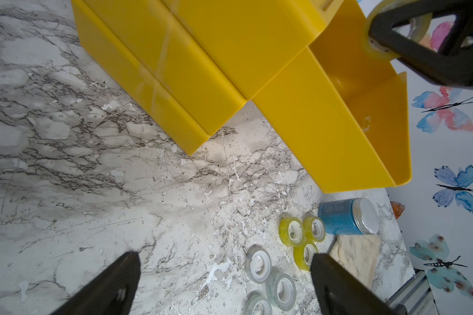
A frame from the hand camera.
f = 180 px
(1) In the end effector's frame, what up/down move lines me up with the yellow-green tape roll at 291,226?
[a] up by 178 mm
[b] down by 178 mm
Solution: [b] down by 178 mm
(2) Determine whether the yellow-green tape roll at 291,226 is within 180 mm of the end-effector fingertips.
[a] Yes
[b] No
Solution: [b] No
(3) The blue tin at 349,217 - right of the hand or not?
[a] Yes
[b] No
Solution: [a] Yes
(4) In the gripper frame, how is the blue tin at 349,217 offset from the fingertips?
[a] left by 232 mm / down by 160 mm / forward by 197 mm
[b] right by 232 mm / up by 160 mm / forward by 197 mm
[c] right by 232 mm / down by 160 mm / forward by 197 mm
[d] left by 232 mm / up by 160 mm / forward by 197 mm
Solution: [c] right by 232 mm / down by 160 mm / forward by 197 mm
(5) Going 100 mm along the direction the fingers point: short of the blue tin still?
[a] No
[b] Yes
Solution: [b] Yes
